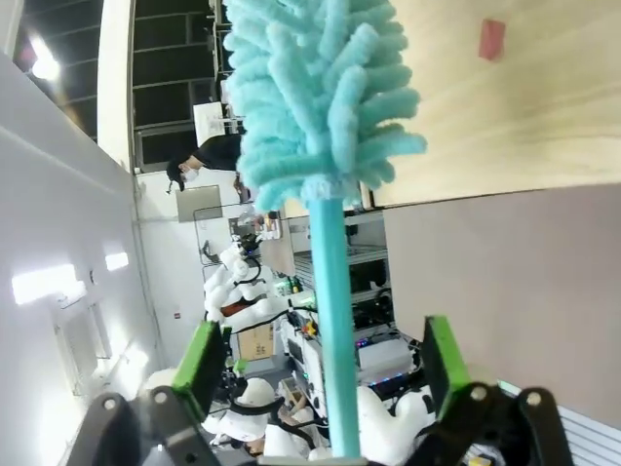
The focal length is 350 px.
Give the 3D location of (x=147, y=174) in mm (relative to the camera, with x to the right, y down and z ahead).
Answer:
(-2655, -972, 5268)

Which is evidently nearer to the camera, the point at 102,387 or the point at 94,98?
the point at 102,387

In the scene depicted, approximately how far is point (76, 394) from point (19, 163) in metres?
1.943

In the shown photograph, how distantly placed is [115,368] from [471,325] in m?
3.853

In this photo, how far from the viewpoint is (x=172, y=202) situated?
551.0 cm

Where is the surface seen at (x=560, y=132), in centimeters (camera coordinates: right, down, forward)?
(14.4, -5.9, 16.1)

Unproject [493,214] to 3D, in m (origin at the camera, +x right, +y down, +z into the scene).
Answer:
(0.358, -0.037, 0.623)

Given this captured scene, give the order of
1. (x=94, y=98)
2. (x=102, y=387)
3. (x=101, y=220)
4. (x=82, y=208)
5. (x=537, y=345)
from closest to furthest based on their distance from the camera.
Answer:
(x=537, y=345) < (x=102, y=387) < (x=82, y=208) < (x=101, y=220) < (x=94, y=98)

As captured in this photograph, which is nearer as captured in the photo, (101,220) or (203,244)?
(101,220)

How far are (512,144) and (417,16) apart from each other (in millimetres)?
144

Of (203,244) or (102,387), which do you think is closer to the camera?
(102,387)

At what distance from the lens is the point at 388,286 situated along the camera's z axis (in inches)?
94.09

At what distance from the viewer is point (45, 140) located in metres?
2.495

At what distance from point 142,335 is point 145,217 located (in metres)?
1.944

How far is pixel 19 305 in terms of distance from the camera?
1784 mm

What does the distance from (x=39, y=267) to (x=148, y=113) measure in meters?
3.429

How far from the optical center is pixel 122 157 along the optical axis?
15.328ft

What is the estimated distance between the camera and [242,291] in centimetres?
237.8

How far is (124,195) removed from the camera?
16.541ft

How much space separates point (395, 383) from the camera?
88.63 inches

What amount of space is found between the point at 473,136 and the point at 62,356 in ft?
10.247

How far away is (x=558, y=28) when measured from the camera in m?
0.140

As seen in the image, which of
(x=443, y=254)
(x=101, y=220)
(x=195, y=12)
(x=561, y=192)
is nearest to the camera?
(x=561, y=192)
